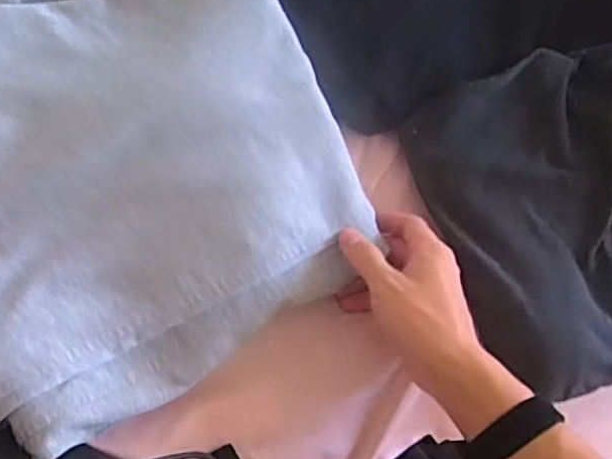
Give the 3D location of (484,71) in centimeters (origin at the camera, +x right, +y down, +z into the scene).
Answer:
(14.0, -12.5, 56.3)

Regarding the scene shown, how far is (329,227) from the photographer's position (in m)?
0.49

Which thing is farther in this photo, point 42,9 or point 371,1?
point 371,1

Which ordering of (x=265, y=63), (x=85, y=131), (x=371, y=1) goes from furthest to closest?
(x=371, y=1)
(x=265, y=63)
(x=85, y=131)

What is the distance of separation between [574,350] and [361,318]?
0.519 ft

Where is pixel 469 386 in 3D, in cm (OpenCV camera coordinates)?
(10.1, 9.9, 42.4)

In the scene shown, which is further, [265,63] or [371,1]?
[371,1]

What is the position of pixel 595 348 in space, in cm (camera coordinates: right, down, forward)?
(21.5, 9.2, 52.5)

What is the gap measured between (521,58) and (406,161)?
0.12 meters

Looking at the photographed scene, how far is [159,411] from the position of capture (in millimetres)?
468

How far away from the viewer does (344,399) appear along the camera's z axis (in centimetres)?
50.7

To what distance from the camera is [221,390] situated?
0.49 metres

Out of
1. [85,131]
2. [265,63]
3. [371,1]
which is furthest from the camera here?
[371,1]

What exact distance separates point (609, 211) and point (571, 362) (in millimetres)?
128

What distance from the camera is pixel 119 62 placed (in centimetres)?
46.5

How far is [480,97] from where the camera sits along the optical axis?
552 mm

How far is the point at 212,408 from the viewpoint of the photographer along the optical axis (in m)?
0.48

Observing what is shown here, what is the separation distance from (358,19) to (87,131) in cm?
23.5

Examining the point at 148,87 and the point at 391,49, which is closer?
the point at 148,87

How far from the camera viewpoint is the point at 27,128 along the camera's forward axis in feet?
1.44

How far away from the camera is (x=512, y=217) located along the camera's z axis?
54.9 cm

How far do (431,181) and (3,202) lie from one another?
12.91 inches

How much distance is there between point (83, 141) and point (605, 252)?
418mm
